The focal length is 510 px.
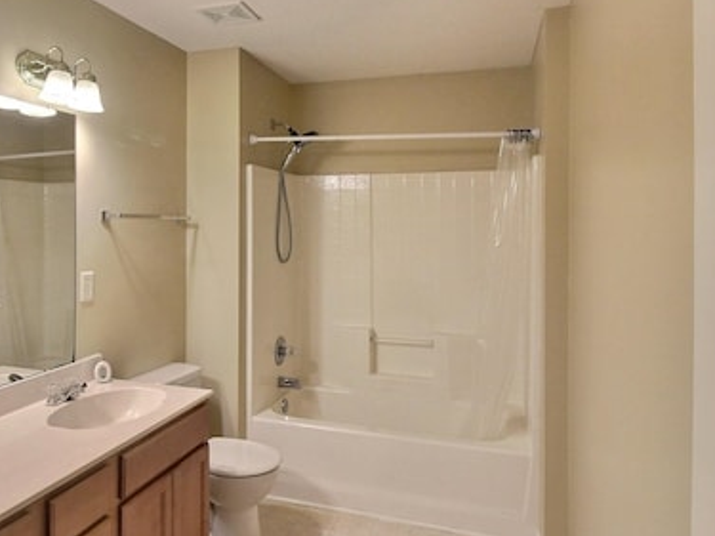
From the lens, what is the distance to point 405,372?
3.54 m

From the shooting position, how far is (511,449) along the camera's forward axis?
2.77 meters

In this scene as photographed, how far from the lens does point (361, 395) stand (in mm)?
3466

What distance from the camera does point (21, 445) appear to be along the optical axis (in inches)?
59.1

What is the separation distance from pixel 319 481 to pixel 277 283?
1175mm

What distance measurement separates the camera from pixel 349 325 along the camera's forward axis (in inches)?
141

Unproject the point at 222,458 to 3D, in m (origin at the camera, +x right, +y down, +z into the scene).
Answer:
(-0.67, 0.92, 2.50)

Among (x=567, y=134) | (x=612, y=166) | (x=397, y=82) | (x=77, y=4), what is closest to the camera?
(x=612, y=166)

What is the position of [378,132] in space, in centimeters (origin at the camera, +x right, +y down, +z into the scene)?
(13, -94, 347)

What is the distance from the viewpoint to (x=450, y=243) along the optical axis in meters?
3.45

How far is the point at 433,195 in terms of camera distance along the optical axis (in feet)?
11.3

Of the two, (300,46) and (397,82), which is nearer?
(300,46)

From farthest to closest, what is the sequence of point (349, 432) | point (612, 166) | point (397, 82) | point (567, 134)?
point (397, 82)
point (349, 432)
point (567, 134)
point (612, 166)

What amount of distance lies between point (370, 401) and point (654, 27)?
8.96ft

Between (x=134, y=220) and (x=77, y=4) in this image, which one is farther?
(x=134, y=220)

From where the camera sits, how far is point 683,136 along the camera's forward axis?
1.01 meters

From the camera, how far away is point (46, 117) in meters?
1.91

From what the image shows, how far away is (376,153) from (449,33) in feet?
3.29

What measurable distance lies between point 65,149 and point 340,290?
6.72 feet

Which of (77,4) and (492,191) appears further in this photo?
(492,191)

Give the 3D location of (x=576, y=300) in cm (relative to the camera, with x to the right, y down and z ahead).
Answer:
(86, 12, 222)

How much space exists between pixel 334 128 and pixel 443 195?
0.88 metres

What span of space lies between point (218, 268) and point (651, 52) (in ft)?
7.39
